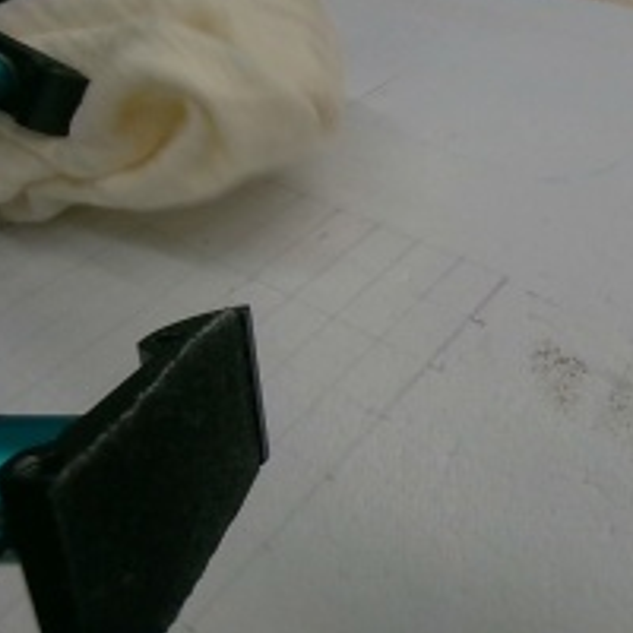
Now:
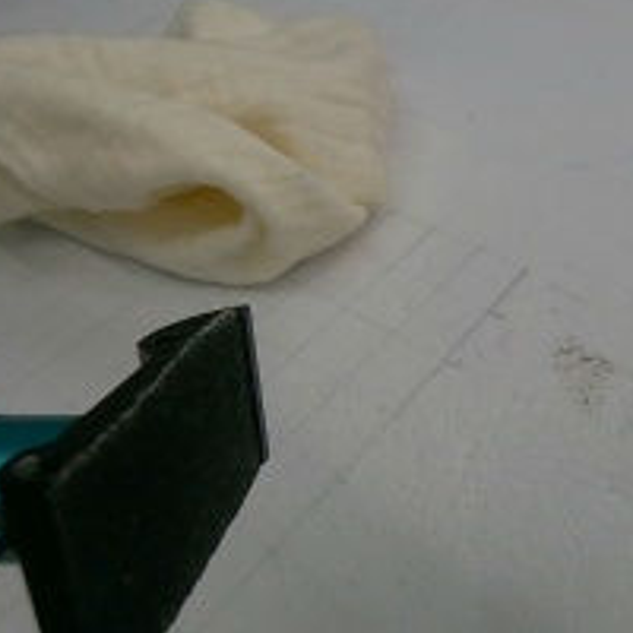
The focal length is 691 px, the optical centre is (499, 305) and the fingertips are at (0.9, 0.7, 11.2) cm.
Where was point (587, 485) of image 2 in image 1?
[562, 478]
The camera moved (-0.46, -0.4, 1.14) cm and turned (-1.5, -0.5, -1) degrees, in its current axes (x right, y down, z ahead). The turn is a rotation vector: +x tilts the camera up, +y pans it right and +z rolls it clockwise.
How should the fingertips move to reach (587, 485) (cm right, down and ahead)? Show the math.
Same point in image 1: (562, 478)
Lens distortion: small
Without the rotation = (562, 478) rotated by (1.5, 0.5, 1) degrees = (565, 460)
Shift in y = 460 - 485 = -25 px
Pixels from centre = 460 - 305 = 155 px
Depth = (focal length * move down - pixels from centre * move ahead) / shift = (691 * (-0.4) - 155 * 1.14) / (-25) = (-276.4 - 176.7) / (-25) = -453.1 / (-25) = 18.1 cm
Right of the camera = (x - centre x) * depth / focal length = (587 - 499) * 18.1 / 691 = 2.3 cm
Down from the camera = (y - centre y) * depth / focal length = (485 - 305) * 18.1 / 691 = 4.7 cm
Offset = (right, down, depth) - fingertips = (2.3, 4.7, 18.1) - (0.9, 0.7, 11.2) = (1.4, 4.0, 6.9) cm
Would closing now pinch that exact spot? no
